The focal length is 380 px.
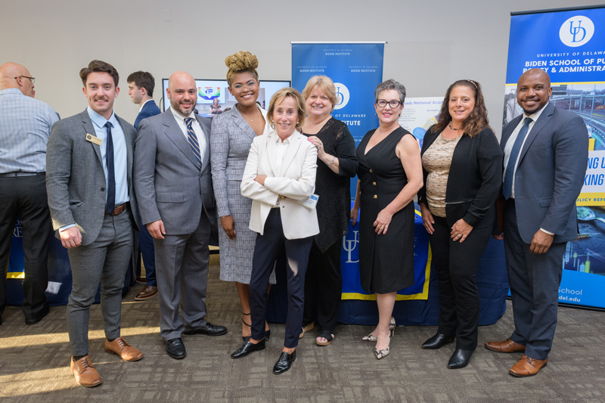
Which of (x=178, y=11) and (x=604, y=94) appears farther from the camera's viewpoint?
(x=178, y=11)

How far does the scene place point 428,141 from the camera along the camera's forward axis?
8.04 feet

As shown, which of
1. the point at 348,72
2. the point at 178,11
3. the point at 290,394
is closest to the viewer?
the point at 290,394

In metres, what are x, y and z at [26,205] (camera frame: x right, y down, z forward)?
(-2.06, 0.03, 2.84)

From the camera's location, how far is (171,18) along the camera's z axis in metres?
5.05

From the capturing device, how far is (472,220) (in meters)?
2.18

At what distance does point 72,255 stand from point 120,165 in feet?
1.87

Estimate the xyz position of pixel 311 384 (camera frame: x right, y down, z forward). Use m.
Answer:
(0.05, 1.04, 2.17)

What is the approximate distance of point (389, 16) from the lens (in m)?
5.03

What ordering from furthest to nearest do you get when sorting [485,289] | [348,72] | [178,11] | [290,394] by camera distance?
[178,11] > [348,72] > [485,289] > [290,394]

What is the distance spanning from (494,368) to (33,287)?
3.32 meters

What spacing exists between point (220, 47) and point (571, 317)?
4.91m

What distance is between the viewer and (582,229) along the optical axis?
3.32m

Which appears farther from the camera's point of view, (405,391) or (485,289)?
(485,289)

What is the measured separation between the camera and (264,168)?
2.18 metres

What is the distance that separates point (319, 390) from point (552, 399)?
4.09 feet

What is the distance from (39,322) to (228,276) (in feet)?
5.43

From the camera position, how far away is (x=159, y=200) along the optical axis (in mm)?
2312

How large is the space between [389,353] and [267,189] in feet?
4.47

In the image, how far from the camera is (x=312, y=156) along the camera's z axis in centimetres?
214

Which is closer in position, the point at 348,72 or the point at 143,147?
the point at 143,147

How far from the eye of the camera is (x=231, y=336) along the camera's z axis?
275cm

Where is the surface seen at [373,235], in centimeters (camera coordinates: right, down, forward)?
(45, 21, 240)
